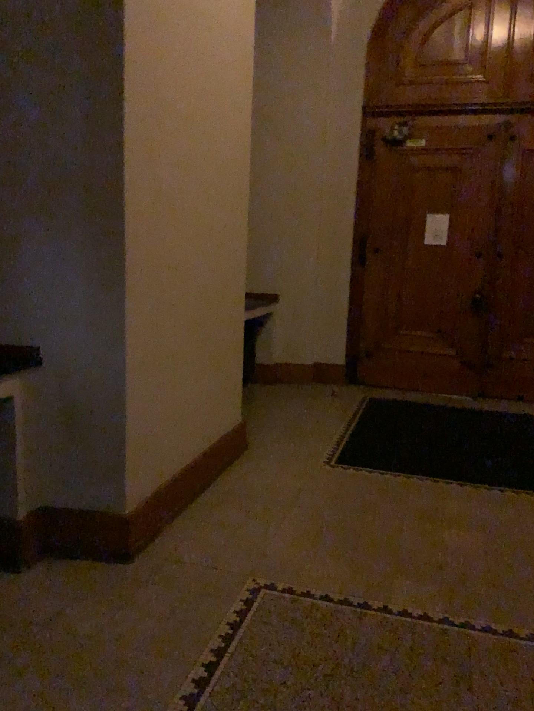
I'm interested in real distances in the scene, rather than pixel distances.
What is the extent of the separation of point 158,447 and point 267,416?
80.6 inches

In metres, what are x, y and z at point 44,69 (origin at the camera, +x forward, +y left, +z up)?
(2.40, 0.90, 1.13)

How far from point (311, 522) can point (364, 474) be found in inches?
31.1

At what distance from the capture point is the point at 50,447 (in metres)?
2.64

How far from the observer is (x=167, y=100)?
8.83 ft

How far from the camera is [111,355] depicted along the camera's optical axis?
2561 millimetres

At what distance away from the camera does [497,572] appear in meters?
2.63

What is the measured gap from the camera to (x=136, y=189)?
256 centimetres

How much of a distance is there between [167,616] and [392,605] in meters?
0.89

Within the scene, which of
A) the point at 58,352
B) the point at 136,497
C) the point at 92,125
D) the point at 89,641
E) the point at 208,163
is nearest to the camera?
the point at 89,641

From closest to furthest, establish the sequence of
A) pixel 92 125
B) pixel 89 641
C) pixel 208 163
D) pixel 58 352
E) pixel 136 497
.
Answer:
1. pixel 89 641
2. pixel 92 125
3. pixel 58 352
4. pixel 136 497
5. pixel 208 163

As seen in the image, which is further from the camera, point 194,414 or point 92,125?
point 194,414

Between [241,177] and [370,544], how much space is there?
240 cm

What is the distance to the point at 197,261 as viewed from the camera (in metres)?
3.21

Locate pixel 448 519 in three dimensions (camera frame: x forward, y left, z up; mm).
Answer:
(3152, -970, -917)

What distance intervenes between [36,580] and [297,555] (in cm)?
113

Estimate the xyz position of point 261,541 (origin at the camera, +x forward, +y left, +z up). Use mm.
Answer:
(2846, 21, -935)

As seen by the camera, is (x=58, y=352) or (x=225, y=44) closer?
(x=58, y=352)

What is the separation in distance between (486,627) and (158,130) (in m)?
2.45

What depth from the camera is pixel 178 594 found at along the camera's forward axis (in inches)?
94.0

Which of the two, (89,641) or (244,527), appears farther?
(244,527)

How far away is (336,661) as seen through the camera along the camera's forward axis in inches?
80.7

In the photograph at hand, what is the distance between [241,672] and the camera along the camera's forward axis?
6.50 feet
